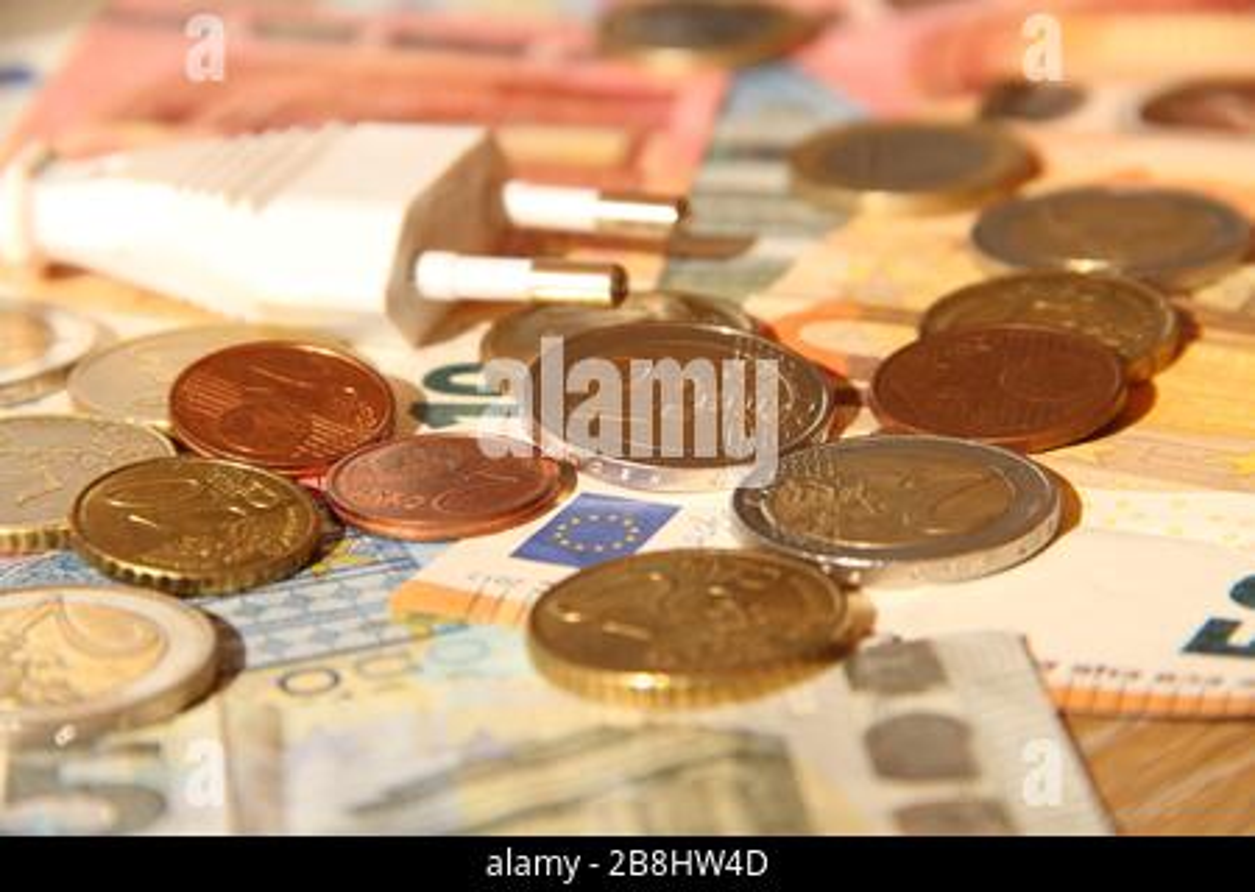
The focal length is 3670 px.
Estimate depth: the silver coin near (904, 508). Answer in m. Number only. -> 0.284
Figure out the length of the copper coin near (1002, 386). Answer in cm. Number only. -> 2.1
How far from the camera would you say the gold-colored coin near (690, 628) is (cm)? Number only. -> 26.8
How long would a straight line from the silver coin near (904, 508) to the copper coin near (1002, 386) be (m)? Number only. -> 0.027
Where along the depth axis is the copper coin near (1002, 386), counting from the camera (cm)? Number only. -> 30.8
